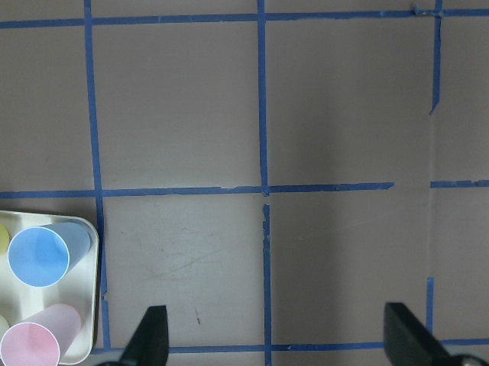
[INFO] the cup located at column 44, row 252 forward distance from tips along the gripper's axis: 316 mm.
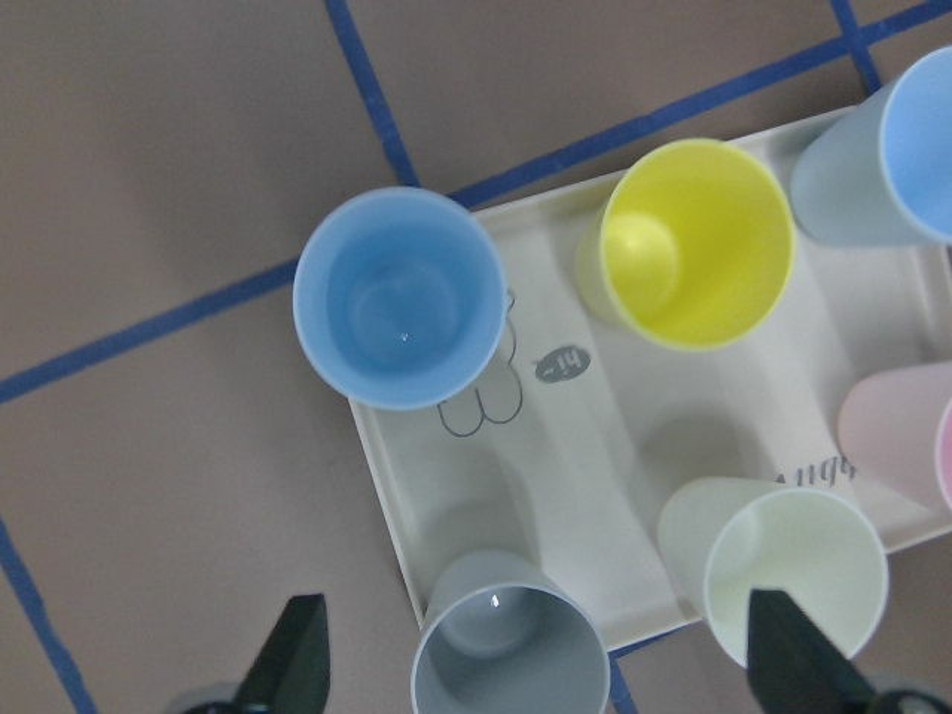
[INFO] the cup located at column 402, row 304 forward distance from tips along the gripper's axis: 167 mm.
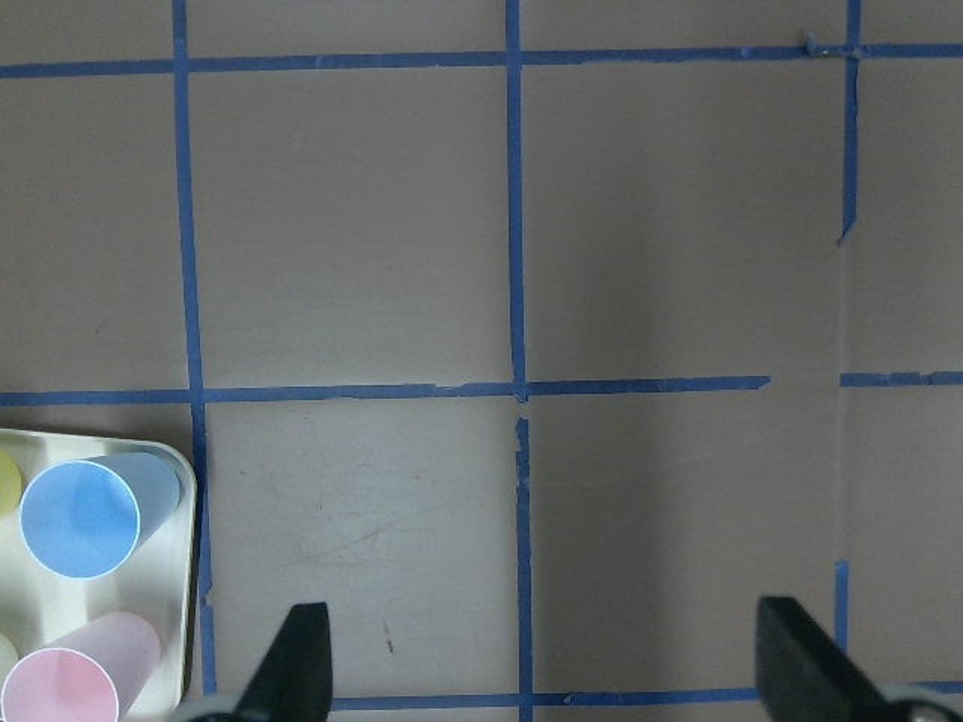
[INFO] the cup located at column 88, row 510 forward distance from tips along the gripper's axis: 316 mm.
